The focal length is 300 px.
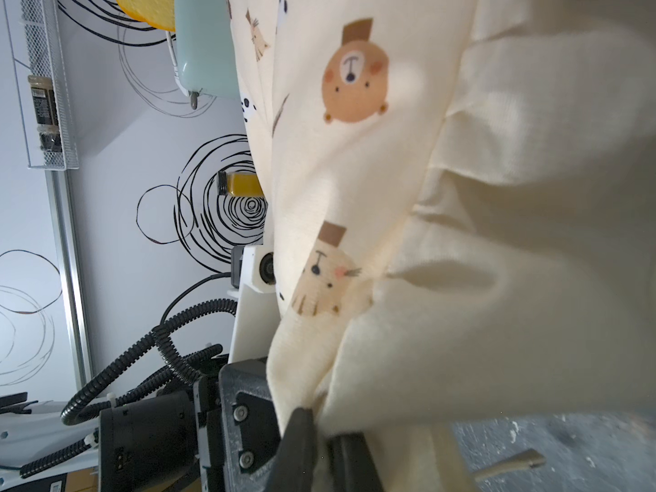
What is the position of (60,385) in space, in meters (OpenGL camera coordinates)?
(-0.579, -0.281, -0.645)

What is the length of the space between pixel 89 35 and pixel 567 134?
766 mm

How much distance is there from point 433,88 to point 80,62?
735 mm

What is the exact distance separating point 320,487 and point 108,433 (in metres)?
0.15

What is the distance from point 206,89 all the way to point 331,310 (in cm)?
50.3

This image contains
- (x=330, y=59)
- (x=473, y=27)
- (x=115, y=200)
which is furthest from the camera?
(x=115, y=200)

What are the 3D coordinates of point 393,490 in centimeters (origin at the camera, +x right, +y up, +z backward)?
(1.7, -6.0, -8.0)

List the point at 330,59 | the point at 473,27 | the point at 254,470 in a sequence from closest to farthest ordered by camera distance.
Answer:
the point at 473,27 → the point at 330,59 → the point at 254,470

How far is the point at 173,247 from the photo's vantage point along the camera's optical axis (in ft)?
2.24

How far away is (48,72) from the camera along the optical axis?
492mm

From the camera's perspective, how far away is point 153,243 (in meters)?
0.66

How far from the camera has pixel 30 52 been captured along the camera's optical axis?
489mm

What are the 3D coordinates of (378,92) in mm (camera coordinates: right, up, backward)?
(13, 38, -81)

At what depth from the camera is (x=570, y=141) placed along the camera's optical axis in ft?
0.20

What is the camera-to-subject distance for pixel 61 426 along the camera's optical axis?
9.87 inches

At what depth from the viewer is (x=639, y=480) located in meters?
0.13

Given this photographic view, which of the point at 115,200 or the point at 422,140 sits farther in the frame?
the point at 115,200

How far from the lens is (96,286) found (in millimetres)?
633

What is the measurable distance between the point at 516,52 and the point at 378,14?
1.46 inches

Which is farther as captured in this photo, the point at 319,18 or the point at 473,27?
the point at 319,18

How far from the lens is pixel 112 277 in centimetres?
64.2

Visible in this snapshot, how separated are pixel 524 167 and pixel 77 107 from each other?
74.9cm

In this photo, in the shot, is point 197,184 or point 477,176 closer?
point 477,176
